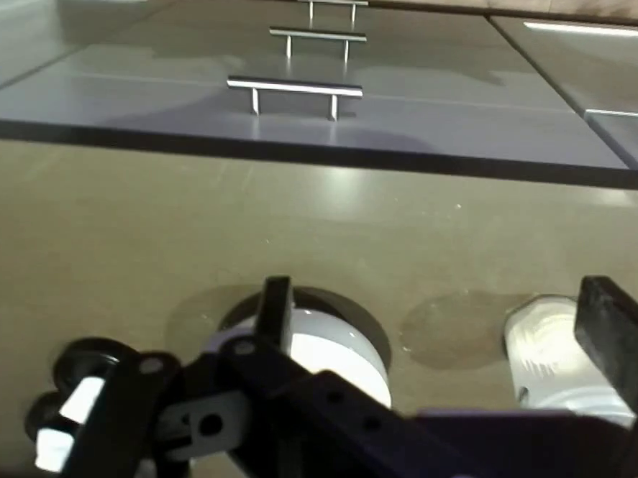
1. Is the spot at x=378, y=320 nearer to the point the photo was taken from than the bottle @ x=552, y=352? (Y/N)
N
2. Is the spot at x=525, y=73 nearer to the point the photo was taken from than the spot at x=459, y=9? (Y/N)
Y
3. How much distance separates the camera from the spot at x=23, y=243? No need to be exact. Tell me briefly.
Its depth is about 47 centimeters.
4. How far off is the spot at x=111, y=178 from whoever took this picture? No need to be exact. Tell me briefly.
I'd say 42 centimeters.
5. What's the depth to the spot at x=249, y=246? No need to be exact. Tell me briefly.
That's 45 centimeters.
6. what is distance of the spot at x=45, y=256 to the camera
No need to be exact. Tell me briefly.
The spot at x=45, y=256 sits about 47 centimeters away.
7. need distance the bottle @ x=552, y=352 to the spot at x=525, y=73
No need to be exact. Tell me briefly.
I'd say 43 centimeters.
